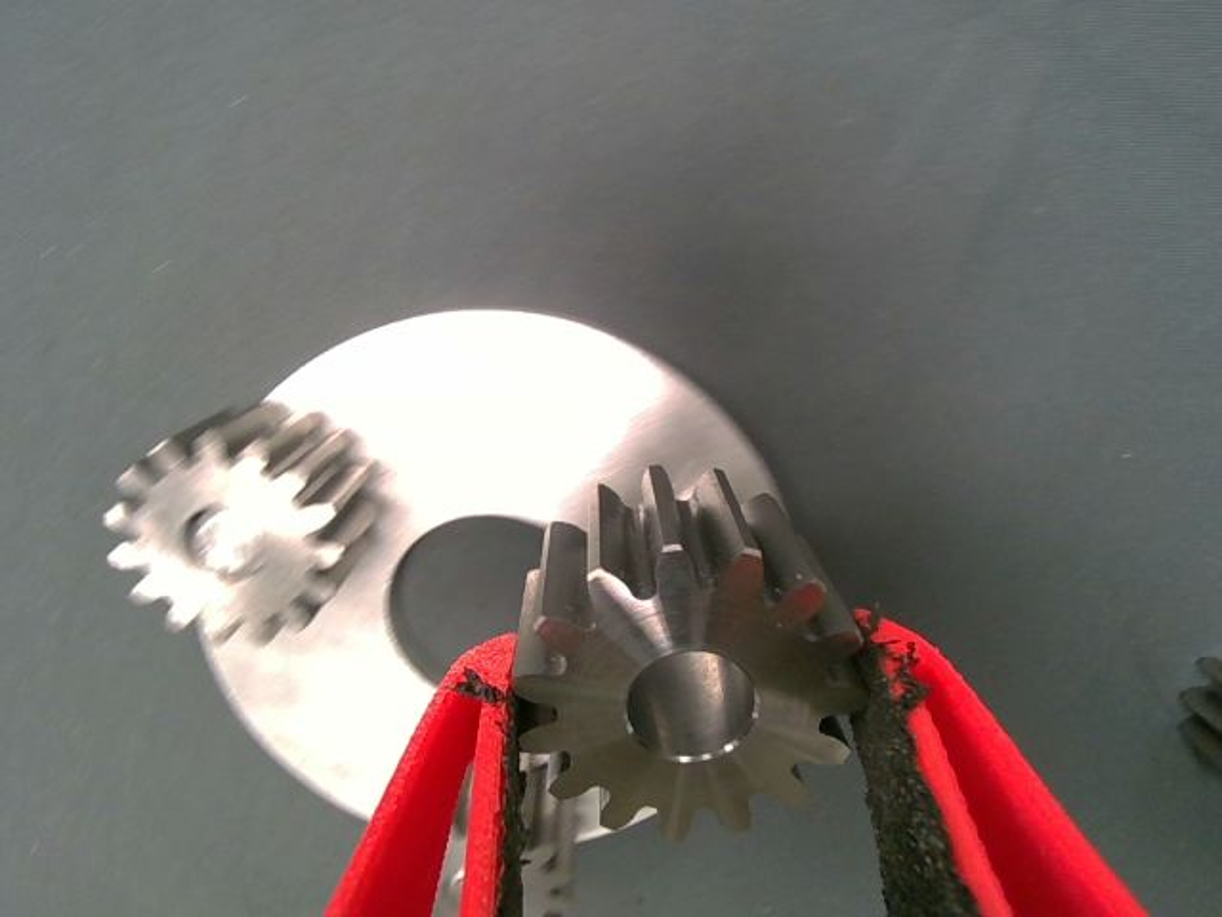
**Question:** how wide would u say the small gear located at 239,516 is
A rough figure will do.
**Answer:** approx. 0.04 meters

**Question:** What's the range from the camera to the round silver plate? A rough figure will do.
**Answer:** approx. 0.15 meters

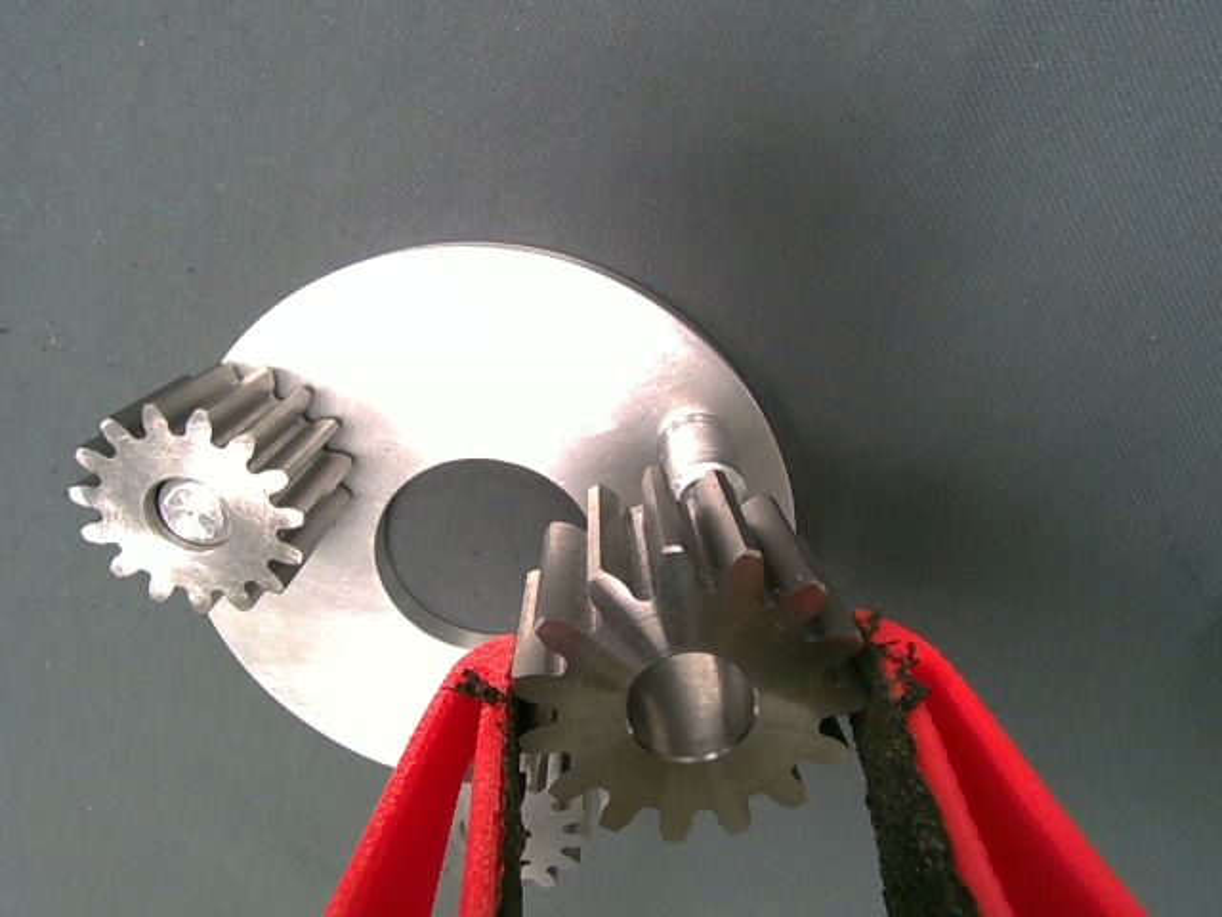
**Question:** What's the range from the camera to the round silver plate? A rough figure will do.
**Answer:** approx. 0.14 meters

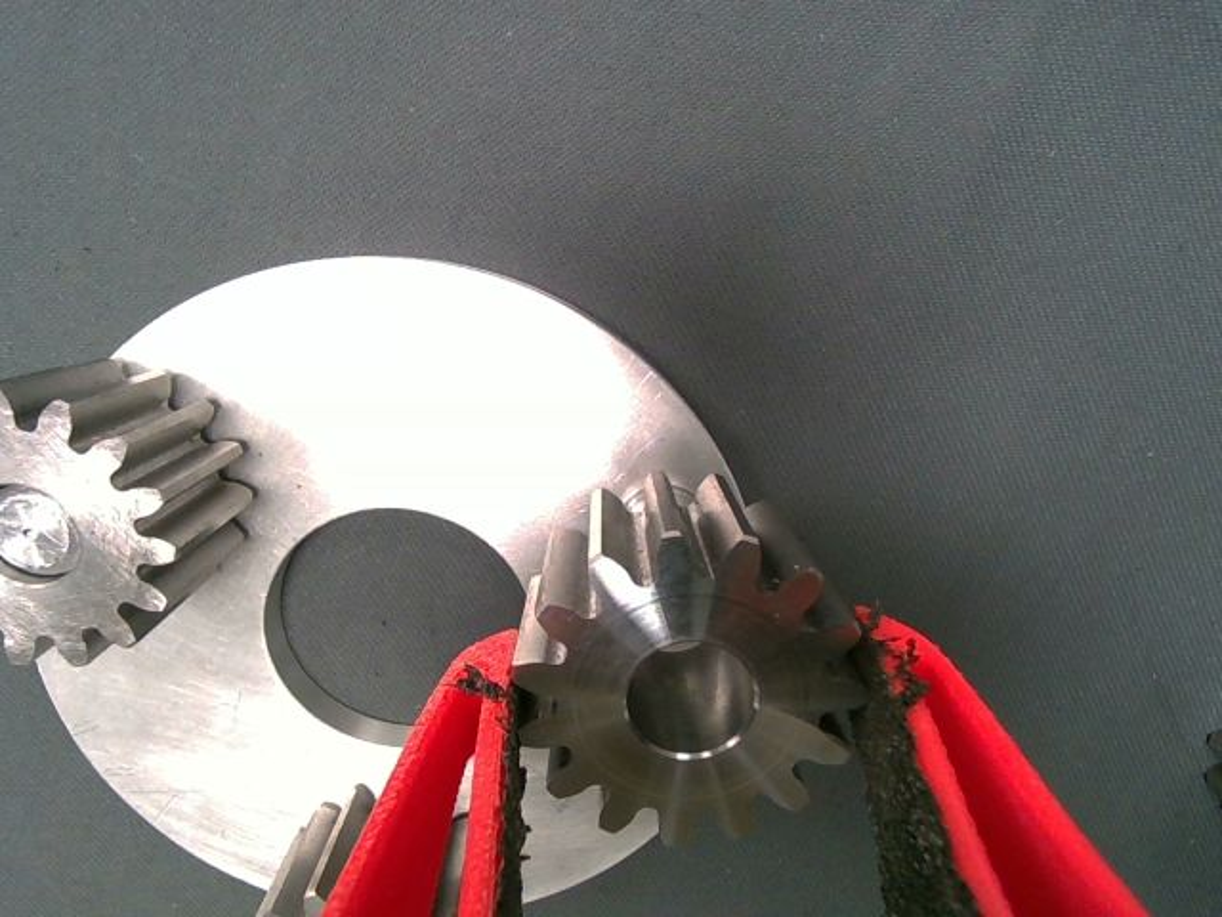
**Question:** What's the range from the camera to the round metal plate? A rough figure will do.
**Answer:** approx. 0.12 meters

